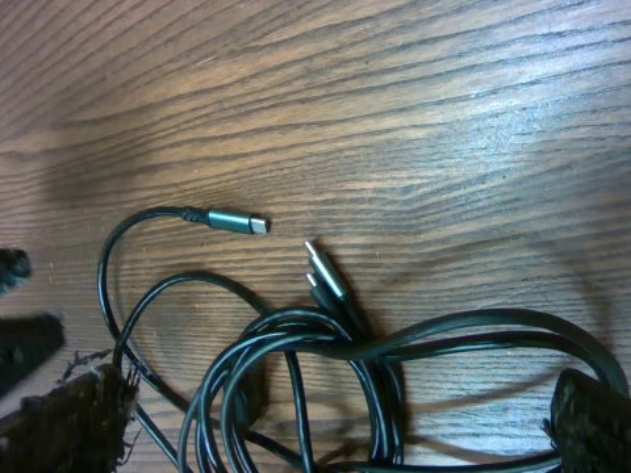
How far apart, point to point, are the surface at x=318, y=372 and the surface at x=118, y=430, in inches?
4.9 inches

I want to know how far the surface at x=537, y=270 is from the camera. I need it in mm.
147 millimeters

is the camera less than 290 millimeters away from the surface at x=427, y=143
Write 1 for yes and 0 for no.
1

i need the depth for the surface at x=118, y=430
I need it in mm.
90 millimeters

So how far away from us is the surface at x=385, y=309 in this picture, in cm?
18.0 centimeters

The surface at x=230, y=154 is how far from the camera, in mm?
205 millimeters

